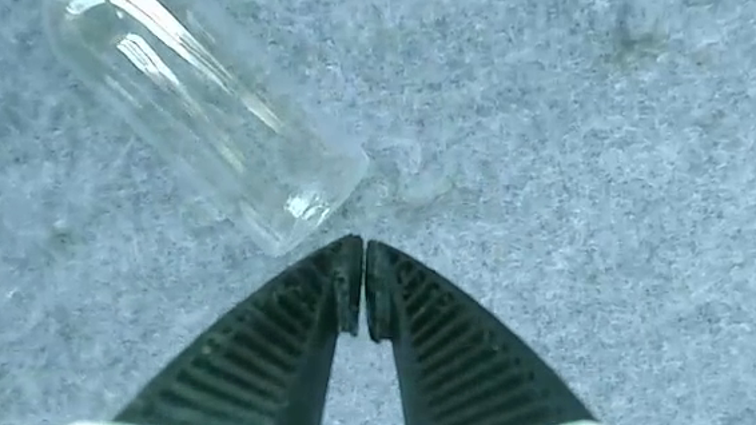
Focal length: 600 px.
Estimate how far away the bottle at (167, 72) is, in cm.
19.9
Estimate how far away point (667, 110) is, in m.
0.19
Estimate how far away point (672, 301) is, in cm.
21.2
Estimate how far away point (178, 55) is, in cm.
18.9
